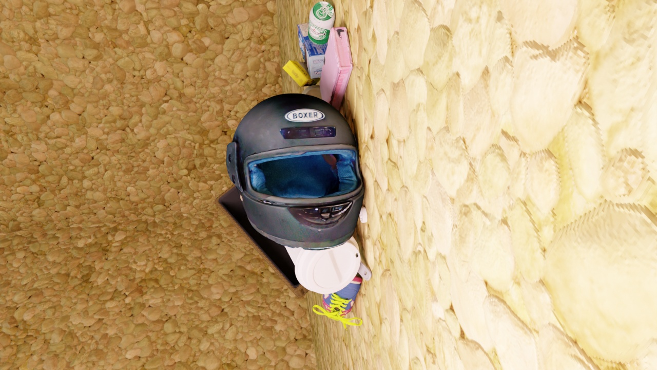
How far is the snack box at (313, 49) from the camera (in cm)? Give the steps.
Edge pixels: (301, 23), (319, 78)
True size ≈ 13.9 cm
Size in pixels = √((319 − 301)² + (78 − 23)²) = 58 px
Focal length ≈ 470 px
Distance from the camera = focal length × true size ÷ size in pixels = 470 × 13.9 ÷ 58 = 112.6 cm
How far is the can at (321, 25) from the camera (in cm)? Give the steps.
Edge pixels: (324, 1), (318, 44)
True size ≈ 9.2 cm
Size in pixels = √((324 − 318)² + (44 − 1)²) = 43 px
Distance from the camera = focal length × true size ÷ size in pixels = 470 × 9.2 ÷ 43 = 100.6 cm
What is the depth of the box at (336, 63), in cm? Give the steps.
Edge pixels: (345, 27), (330, 104)
True size ≈ 16.0 cm
Size in pixels = √((345 − 330)² + (104 − 27)²) = 78 px
Distance from the camera = focal length × true size ÷ size in pixels = 470 × 16.0 ÷ 78 = 96.4 cm
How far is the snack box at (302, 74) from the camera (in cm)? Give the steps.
Edge pixels: (288, 60), (314, 84)
True size ≈ 8.3 cm
Size in pixels = √((314 − 288)² + (84 − 60)²) = 35 px
Distance from the camera = focal length × true size ÷ size in pixels = 470 × 8.3 ÷ 35 = 111.5 cm
